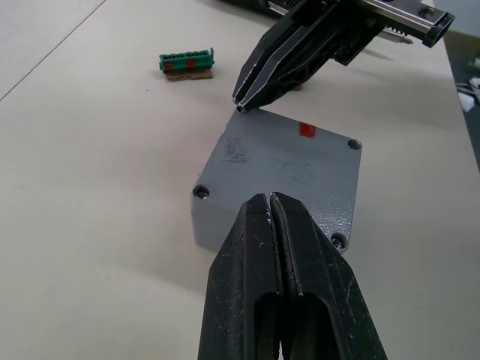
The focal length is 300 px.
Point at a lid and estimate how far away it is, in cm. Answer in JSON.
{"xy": [293, 161], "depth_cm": 14.7}
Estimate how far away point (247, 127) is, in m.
0.154
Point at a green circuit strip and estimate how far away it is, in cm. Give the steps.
Position in the image: (186, 63)
Edge pixels: (160, 65), (213, 58)
Size in pixels = √((213 - 160)² + (65 - 58)²) = 53 px
Real size ≈ 4.5 cm
Distance from the camera = focal length · real size / size in pixels = 300 · 4.5 / 53 = 25.5 cm
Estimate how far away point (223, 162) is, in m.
0.142
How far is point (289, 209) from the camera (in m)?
0.077
